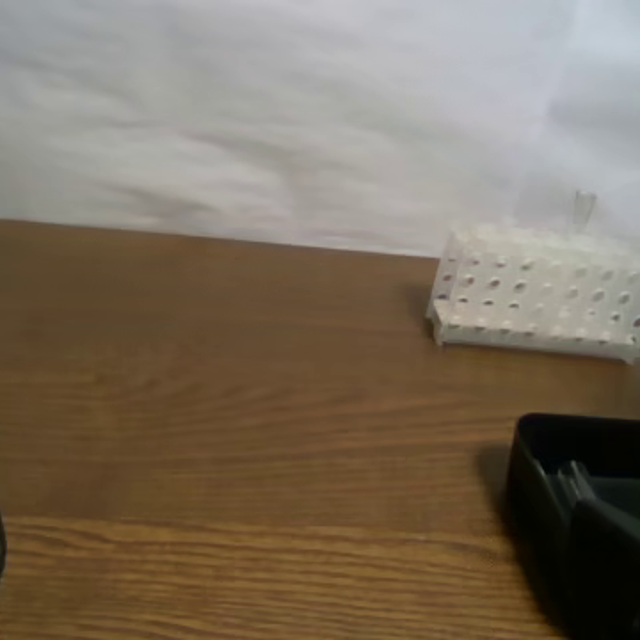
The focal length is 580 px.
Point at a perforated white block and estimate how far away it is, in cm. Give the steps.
Pixel: (537, 290)
Opposite edges: (546, 348), (556, 233)
Size in the image = √((556 − 546)² + (348 − 233)²) = 115 px
Real size ≈ 9.8 cm
Distance from the camera = focal length × real size / size in the image = 580 × 9.8 / 115 = 49.4 cm
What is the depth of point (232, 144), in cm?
58.1
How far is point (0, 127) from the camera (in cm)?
56.6
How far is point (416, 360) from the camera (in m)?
0.465
